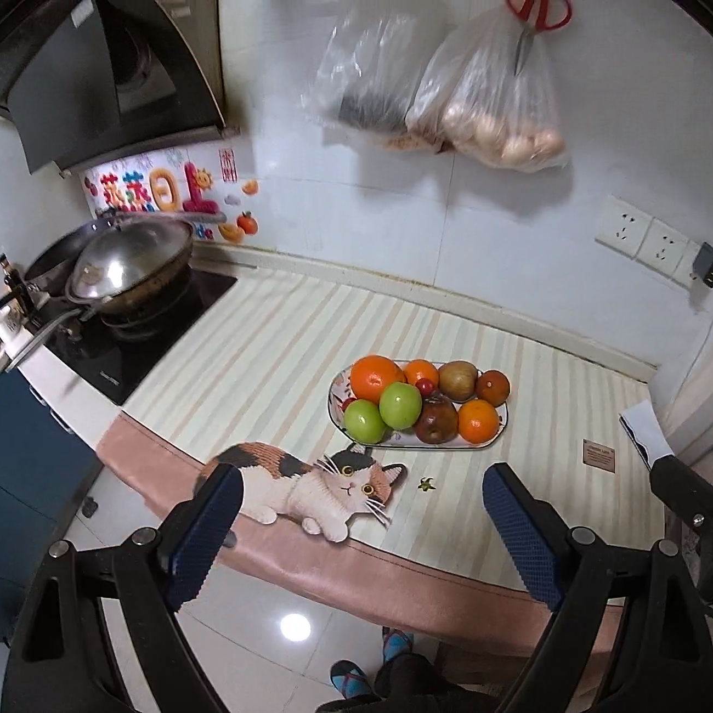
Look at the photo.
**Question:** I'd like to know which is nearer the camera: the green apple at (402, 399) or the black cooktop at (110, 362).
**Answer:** green apple

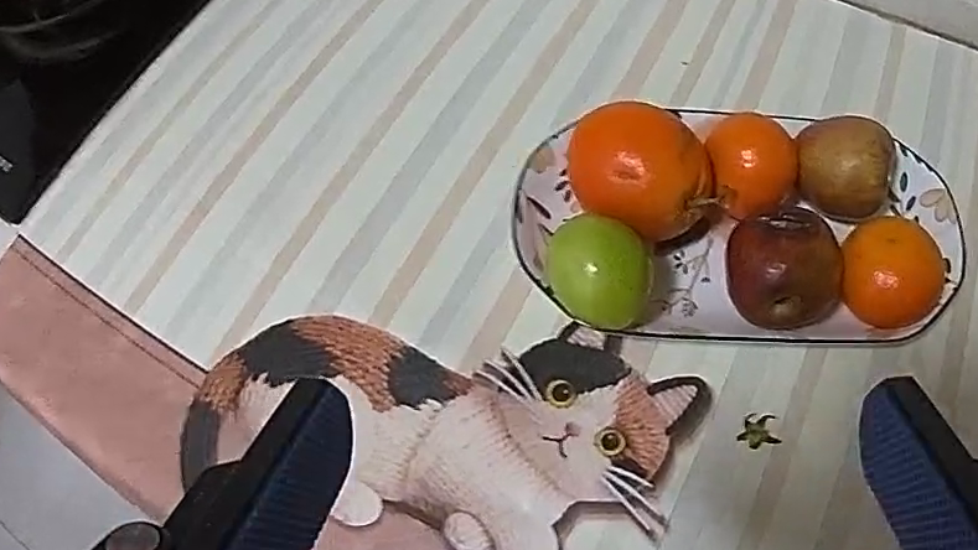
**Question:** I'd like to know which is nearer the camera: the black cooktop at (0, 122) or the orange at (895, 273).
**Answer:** orange

